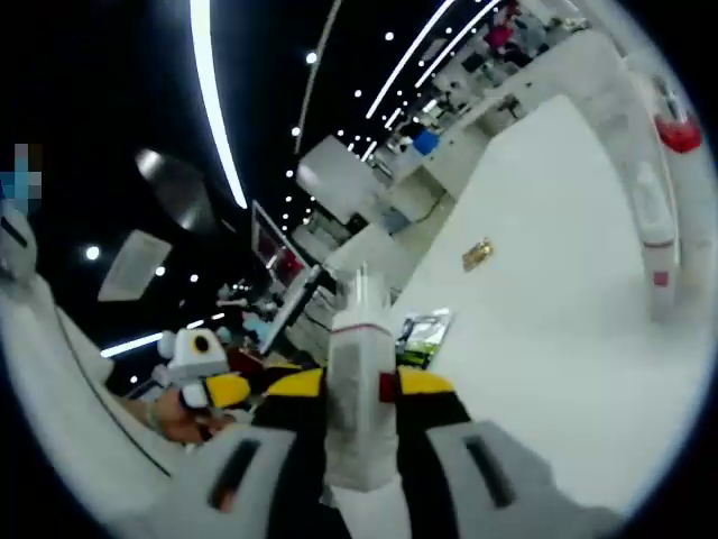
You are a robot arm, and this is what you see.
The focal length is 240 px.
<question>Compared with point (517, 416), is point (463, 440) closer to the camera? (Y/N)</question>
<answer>Y</answer>
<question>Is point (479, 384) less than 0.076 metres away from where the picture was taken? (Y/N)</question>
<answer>N</answer>
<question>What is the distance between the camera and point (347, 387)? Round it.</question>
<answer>0.09 metres</answer>
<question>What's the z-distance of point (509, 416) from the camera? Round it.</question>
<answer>0.08 metres</answer>
